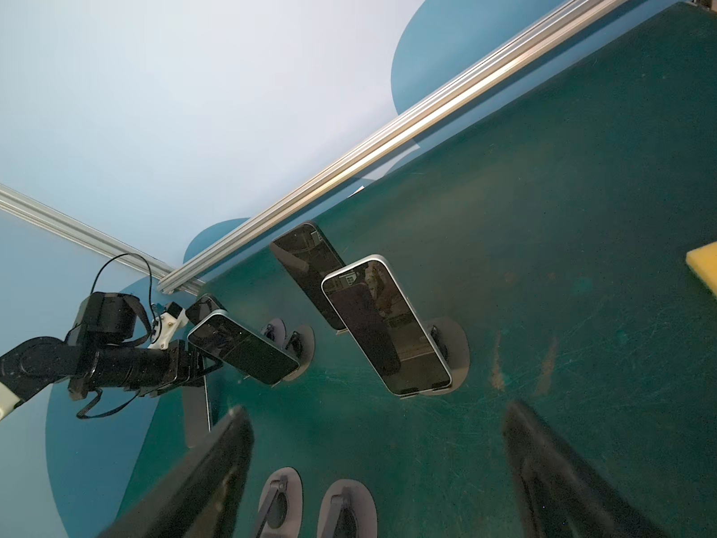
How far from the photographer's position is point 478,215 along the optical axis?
1.337 feet

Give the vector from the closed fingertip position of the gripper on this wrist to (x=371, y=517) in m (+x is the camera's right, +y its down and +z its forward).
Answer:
(0.011, 0.197, 0.236)

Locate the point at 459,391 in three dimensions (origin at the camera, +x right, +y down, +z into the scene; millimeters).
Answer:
(109, 121, 328)

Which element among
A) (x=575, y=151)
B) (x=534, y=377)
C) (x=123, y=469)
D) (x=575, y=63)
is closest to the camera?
(x=534, y=377)

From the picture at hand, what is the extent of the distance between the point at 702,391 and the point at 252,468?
20.37 inches

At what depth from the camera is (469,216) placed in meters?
0.416

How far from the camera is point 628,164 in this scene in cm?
31.0

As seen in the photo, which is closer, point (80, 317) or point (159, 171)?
point (80, 317)

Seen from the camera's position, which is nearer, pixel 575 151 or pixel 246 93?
pixel 575 151

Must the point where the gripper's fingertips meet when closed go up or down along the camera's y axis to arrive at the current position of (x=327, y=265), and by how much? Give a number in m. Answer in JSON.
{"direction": "up", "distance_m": 0.050}

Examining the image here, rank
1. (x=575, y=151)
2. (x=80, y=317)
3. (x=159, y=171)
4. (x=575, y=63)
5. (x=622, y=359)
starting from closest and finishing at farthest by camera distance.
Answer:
1. (x=622, y=359)
2. (x=575, y=151)
3. (x=575, y=63)
4. (x=80, y=317)
5. (x=159, y=171)

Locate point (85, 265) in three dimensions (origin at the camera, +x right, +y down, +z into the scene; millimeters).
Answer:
(-654, -11, 761)

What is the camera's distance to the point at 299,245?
354 millimetres

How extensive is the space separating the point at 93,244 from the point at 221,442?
92.1 centimetres

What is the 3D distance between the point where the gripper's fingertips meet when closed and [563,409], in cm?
25.3

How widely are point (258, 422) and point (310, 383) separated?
116 mm

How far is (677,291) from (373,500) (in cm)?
34.3

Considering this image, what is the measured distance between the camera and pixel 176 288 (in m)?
0.891

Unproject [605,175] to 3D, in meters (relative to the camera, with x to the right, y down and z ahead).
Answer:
(0.278, -0.099, 0.320)

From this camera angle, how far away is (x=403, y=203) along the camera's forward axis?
1.701ft

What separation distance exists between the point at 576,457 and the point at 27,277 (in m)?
0.963

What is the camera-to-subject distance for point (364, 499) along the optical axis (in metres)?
0.345

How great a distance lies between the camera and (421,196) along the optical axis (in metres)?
0.497

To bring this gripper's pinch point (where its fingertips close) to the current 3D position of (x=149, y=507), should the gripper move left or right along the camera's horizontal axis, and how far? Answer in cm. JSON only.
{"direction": "left", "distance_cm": 4.6}

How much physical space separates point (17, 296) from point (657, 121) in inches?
43.41

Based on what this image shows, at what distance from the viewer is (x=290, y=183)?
63.2 centimetres

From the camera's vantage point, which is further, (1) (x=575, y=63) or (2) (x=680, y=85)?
(1) (x=575, y=63)
